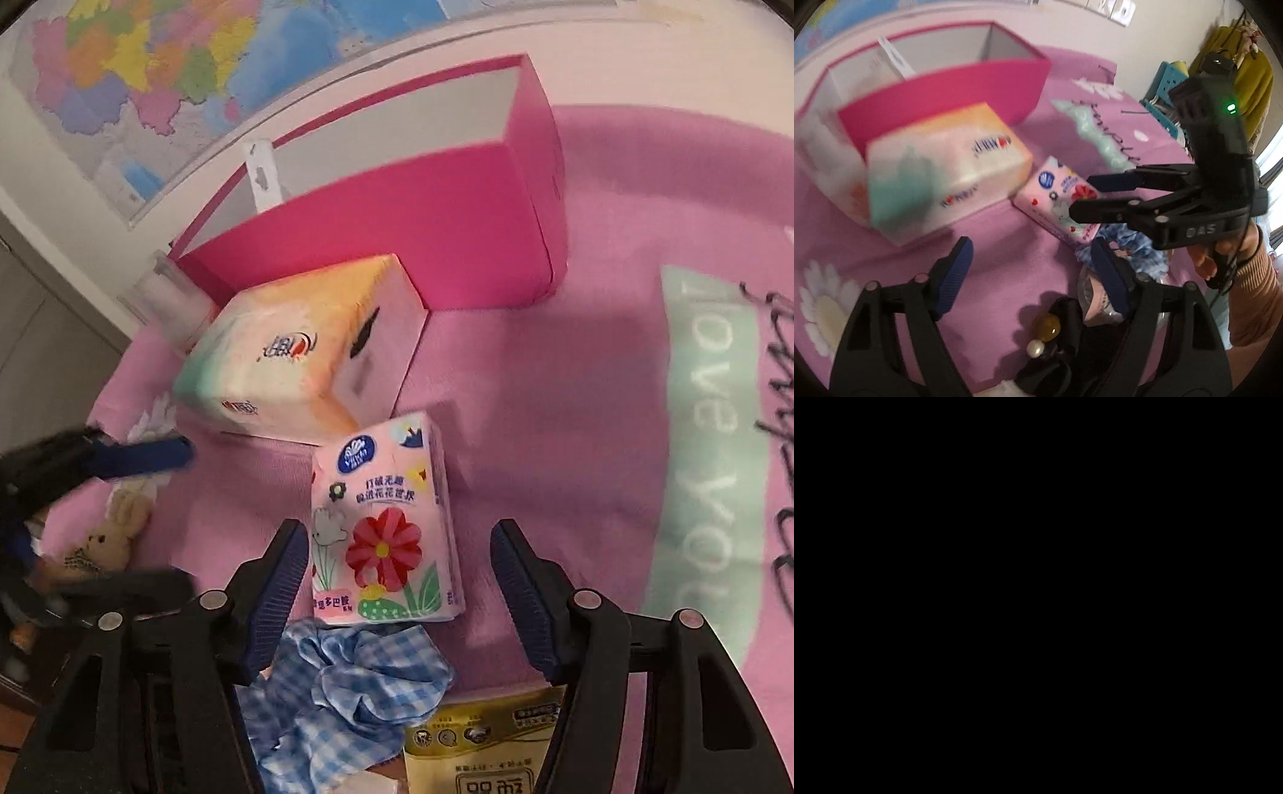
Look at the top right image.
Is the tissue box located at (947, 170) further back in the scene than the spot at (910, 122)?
no
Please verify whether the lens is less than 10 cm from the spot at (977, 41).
no
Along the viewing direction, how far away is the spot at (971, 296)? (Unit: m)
0.122 m
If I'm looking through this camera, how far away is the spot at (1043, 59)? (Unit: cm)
15.5 cm
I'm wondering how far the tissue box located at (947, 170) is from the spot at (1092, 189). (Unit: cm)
12.2 cm
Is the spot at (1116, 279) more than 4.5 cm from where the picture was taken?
yes
